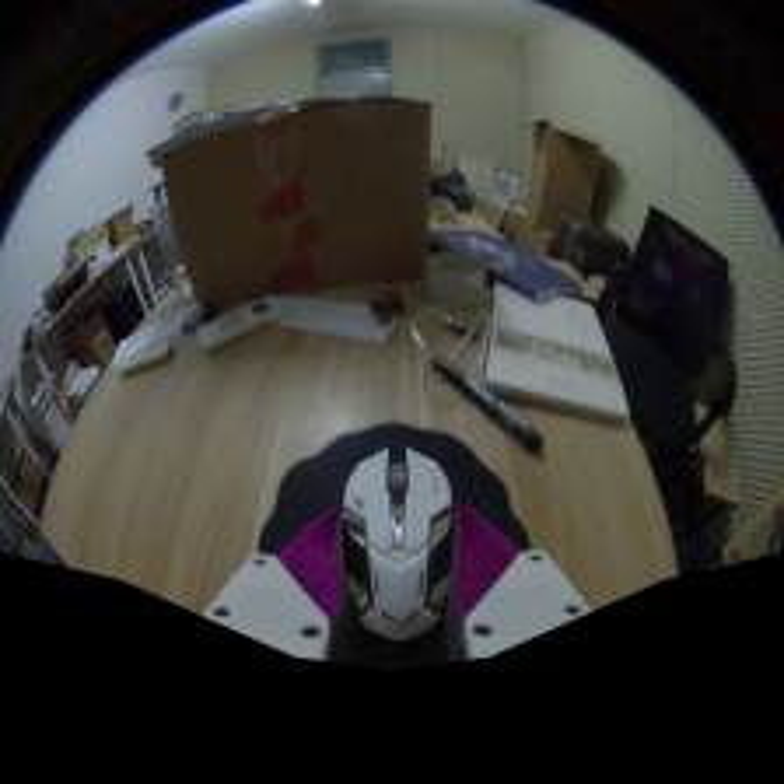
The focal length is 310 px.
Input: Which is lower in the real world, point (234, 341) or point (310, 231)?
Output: point (234, 341)
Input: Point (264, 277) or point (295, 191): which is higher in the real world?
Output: point (295, 191)
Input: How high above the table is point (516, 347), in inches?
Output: 0.7
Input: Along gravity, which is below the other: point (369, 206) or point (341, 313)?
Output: point (341, 313)
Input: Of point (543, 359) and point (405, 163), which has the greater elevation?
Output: point (405, 163)
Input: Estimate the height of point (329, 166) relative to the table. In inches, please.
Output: 8.0
